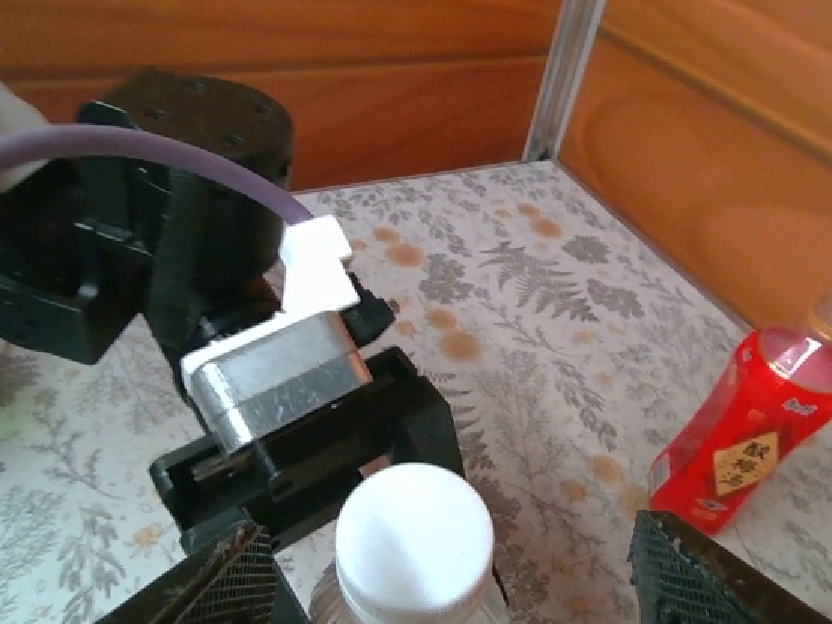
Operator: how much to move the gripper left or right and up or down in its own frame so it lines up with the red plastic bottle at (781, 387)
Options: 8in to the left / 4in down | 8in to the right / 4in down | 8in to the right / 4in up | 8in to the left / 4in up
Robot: 8in to the right / 4in down
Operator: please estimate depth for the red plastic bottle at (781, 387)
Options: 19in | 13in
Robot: 13in
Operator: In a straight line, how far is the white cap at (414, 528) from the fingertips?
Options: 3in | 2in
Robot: 2in
